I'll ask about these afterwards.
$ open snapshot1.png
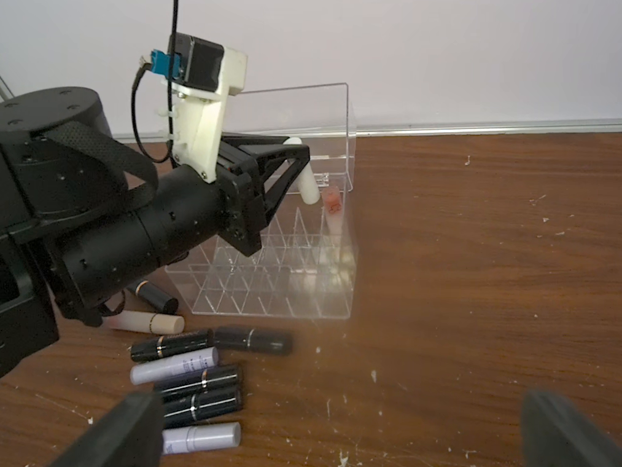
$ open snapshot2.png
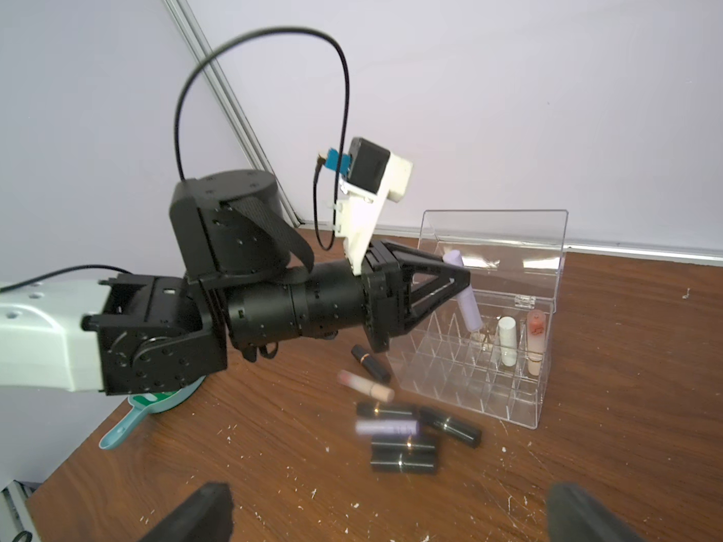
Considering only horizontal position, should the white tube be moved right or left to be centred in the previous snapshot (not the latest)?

right

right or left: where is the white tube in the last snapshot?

right

